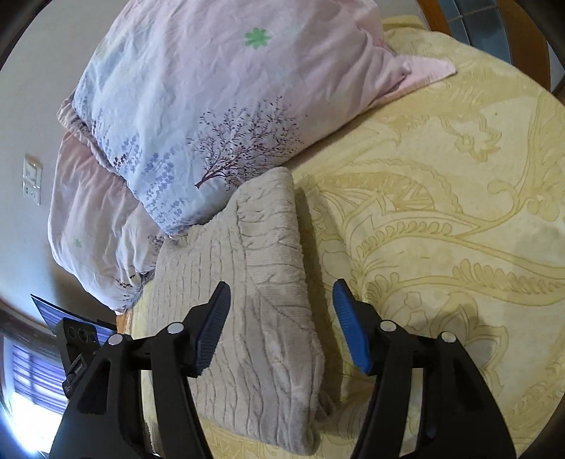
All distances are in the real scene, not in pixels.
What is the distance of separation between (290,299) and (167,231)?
268 mm

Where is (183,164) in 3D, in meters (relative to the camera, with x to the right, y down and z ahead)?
(-0.114, -0.075, 0.223)

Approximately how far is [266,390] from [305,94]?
0.750 ft

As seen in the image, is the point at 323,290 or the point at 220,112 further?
the point at 220,112

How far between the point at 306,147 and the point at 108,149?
29.9cm

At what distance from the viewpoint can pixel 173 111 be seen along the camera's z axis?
0.595ft

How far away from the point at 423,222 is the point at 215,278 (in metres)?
0.163

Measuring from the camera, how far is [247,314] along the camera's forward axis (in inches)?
5.15

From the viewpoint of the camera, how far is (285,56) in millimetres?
146

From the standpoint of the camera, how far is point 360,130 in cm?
19.4

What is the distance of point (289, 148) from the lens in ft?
0.705

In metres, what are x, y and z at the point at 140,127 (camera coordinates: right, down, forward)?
(-0.171, -0.123, 0.200)

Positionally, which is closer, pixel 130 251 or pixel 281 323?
pixel 281 323

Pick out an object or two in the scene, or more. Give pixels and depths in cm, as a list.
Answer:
- bedspread [441,211]: 11.9 cm

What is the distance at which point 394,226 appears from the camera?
13.9 cm

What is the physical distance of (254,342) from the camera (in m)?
0.118

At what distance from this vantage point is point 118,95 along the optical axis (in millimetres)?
181

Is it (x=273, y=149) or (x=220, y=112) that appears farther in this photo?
(x=273, y=149)
